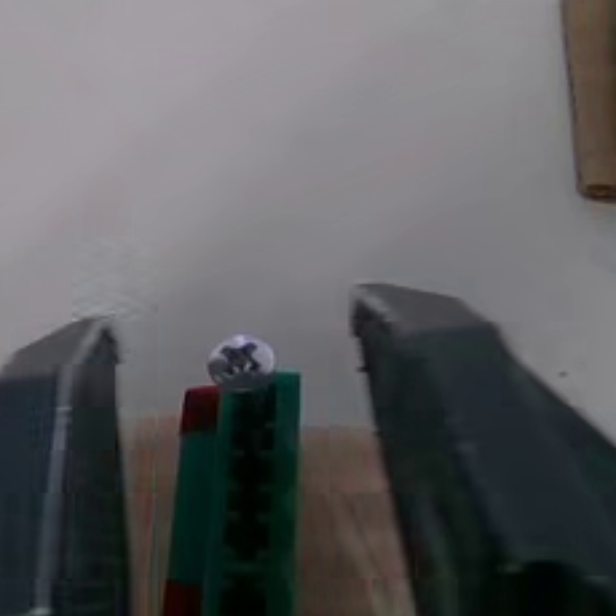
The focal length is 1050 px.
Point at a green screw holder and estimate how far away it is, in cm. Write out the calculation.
Position in the image: (226, 545)
Endpoints: (167, 580), (295, 587)
Apparent size = √((295 - 167)² + (587 - 580)²) = 128 px
Physical size ≈ 1.2 cm
Distance from the camera = focal length × physical size / apparent size = 1050 × 1.2 / 128 = 9.8 cm
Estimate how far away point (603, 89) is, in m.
0.144
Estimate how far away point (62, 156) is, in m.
0.143
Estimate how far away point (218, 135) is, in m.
0.143
